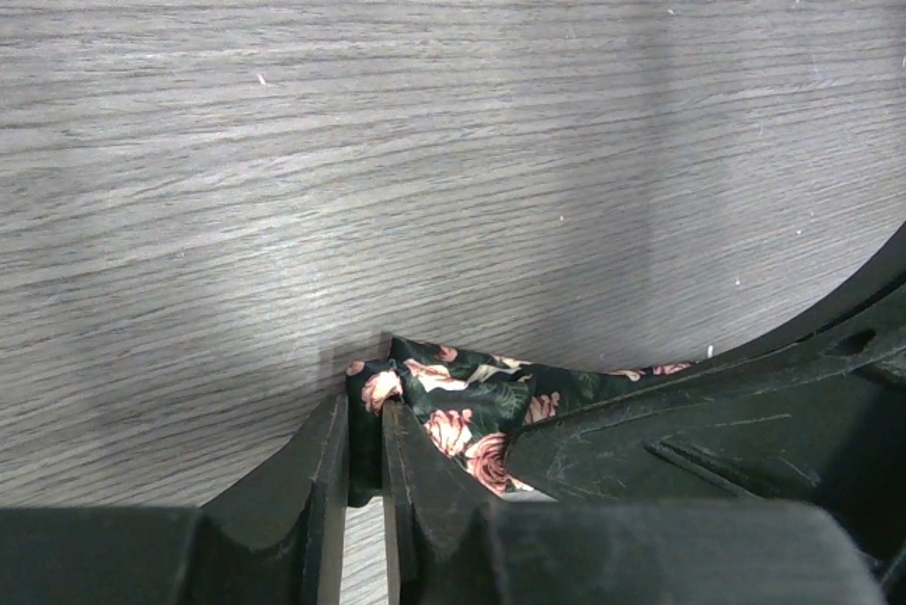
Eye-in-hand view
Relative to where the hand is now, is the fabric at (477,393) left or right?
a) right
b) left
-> a)
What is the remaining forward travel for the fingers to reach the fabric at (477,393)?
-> 0.4 inches
